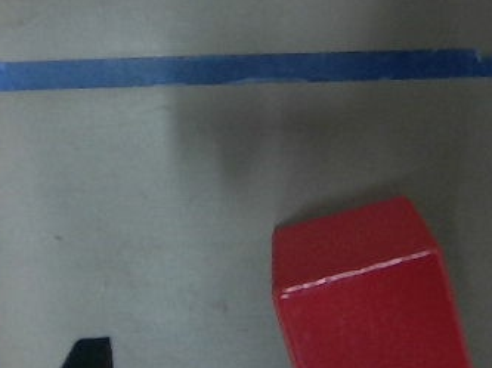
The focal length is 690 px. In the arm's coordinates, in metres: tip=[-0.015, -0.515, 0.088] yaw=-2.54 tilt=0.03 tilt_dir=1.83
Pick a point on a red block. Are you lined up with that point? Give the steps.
Red block: pixel (373, 337)
Where the gripper would land: (310, 294)
Gap right in the picture ≈ 0.018 m
Gap up in the picture ≈ -0.013 m
Picture right, in the arm's axes = (cos(yaw), sin(yaw)) = (cos(-2.54), sin(-2.54)) = (-0.824, -0.566)
Picture up, in the arm's axes = (-sin(yaw), cos(yaw)) = (0.566, -0.824)
Move = gap right · picture right + gap up · picture up = 0.018 · (-0.824, -0.566) + (-0.013) · (0.566, -0.824) = (-0.022, 0.001) m
Goal = tip + move = (-0.015, -0.515) + (-0.022, 0.001) = (-0.037, -0.514) m
Length of the move = √((-0.022)² + 0.001²) = 0.022 m
Lined up (within 0.02 m)? 0.022 ≥ 0.02, so no
